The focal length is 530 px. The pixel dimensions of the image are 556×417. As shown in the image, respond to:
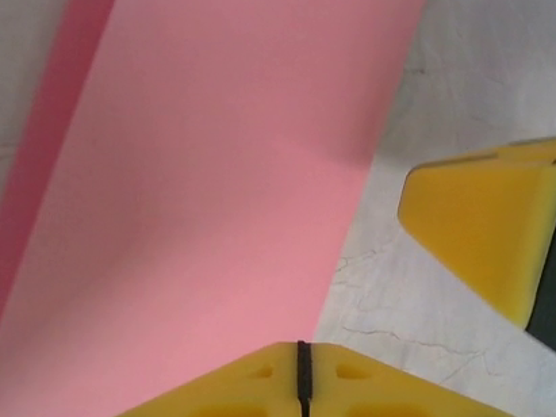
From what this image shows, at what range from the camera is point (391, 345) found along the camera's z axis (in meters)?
0.199

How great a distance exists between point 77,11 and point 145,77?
0.063ft

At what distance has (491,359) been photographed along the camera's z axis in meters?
0.255

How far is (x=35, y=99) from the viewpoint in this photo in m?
0.103

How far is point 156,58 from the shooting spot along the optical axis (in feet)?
0.381

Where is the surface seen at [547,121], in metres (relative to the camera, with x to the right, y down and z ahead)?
(0.125, -0.040, 0.238)

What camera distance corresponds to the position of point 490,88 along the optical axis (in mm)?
203

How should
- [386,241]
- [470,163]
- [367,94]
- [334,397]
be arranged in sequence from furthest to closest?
[386,241], [367,94], [470,163], [334,397]

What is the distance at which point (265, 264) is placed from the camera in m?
0.151

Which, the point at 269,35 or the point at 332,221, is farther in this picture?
the point at 332,221

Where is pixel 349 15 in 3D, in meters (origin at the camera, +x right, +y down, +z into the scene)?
(0.021, -0.055, 0.148)

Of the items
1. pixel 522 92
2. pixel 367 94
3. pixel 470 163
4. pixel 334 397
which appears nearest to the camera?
pixel 334 397

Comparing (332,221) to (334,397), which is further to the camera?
(332,221)

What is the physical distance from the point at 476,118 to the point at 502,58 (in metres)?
0.028

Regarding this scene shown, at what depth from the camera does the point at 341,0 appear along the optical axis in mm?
145

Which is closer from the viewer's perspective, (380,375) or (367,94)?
(380,375)

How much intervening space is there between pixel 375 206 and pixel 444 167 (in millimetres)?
55

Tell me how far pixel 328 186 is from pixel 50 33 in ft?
0.283

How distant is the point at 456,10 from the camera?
17.8cm

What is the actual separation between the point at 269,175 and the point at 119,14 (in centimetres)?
5.6

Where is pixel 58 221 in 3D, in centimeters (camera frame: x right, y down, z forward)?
(-4.5, 0.3, 11.2)

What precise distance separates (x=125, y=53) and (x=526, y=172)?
0.086m

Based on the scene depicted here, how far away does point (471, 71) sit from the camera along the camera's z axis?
0.629 feet
